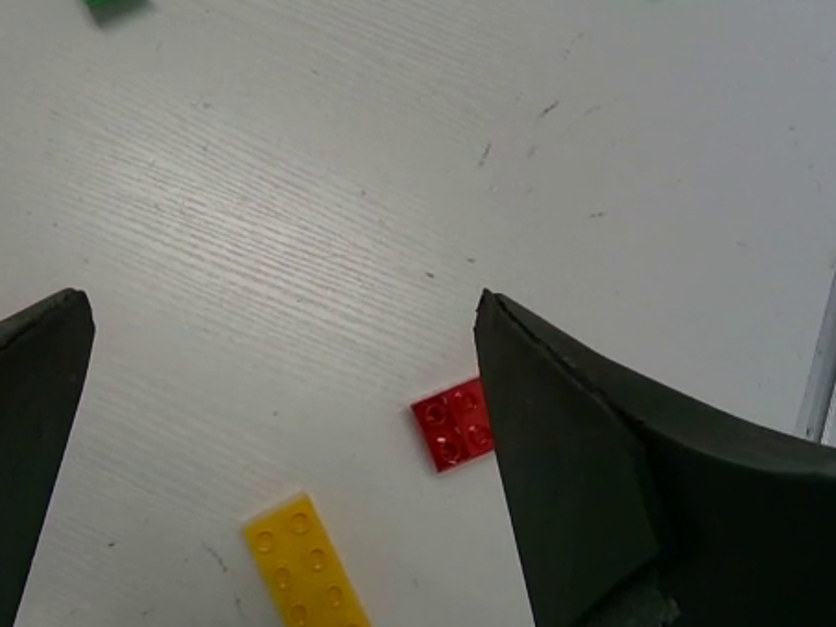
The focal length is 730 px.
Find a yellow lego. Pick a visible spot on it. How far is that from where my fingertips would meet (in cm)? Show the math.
Where the fingertips would meet: at (281, 310), depth ≈ 14.9 cm
Yellow lego: at (314, 596), depth ≈ 30.1 cm
Ahead = object depth - fingertip depth = 30.1 - 14.9 = 15.2 cm
Right of the fingertips ≈ 0.7 cm
Down from the fingertips ≈ 13.7 cm
Distance = √(ahead² + right² + down²) = √(15.2² + 0.7² + 13.7²) = 20.5 cm
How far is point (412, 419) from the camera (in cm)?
33.8
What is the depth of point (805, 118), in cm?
38.3
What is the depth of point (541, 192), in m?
0.366
